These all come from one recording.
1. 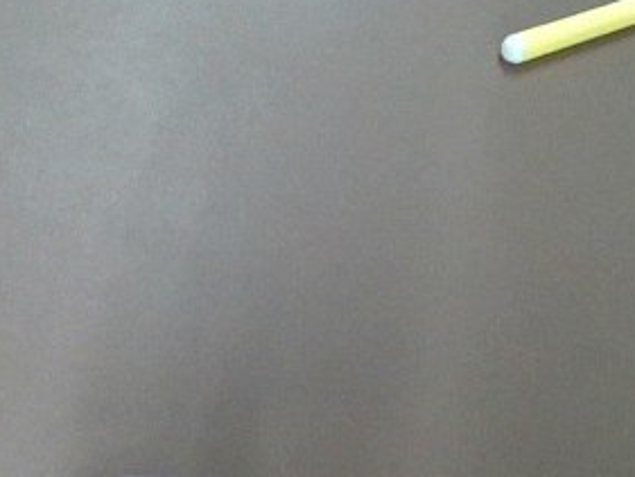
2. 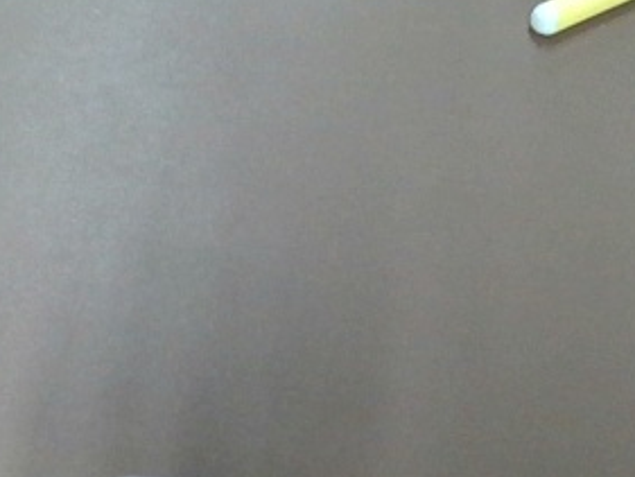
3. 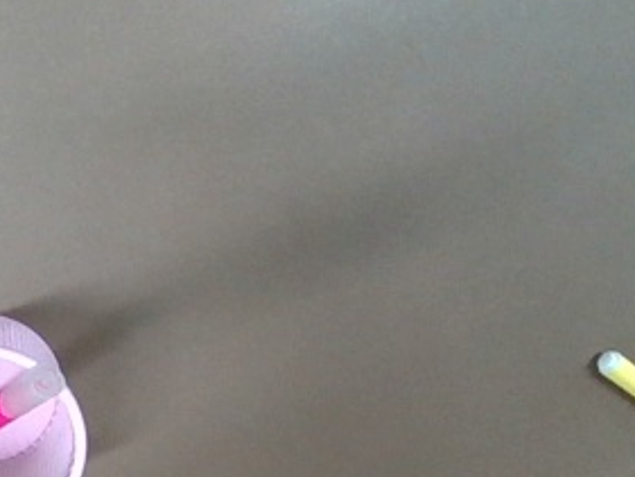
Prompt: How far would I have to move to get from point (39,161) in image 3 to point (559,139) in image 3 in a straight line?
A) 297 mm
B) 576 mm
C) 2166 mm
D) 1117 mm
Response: A) 297 mm

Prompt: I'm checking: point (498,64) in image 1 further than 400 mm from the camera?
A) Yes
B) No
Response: A) Yes

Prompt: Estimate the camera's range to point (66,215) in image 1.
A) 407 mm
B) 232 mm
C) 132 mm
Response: A) 407 mm

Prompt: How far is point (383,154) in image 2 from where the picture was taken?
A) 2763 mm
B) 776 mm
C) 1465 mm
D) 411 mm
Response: D) 411 mm

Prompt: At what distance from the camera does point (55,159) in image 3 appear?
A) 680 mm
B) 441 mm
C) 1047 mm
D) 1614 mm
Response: B) 441 mm

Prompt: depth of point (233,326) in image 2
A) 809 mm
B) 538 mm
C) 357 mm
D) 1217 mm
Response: C) 357 mm

